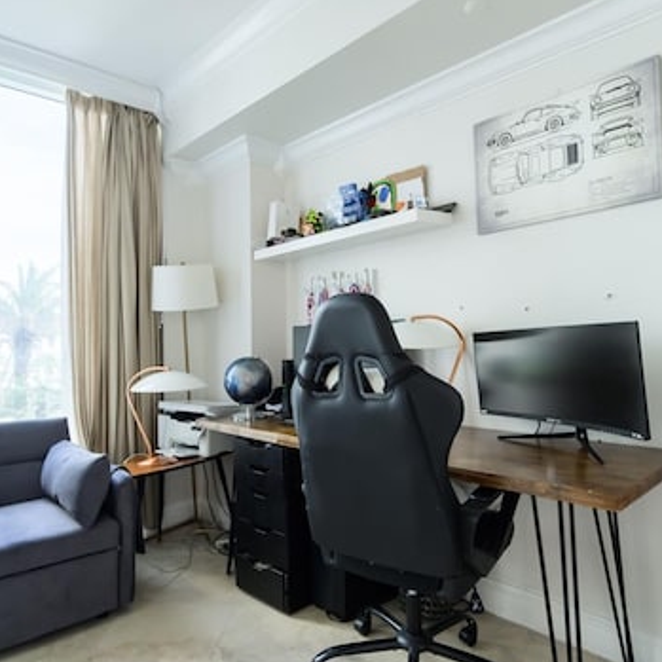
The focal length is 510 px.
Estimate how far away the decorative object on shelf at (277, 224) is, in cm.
299.4
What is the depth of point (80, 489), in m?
2.17
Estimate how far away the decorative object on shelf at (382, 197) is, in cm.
252.3
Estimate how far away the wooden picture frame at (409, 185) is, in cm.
243.0
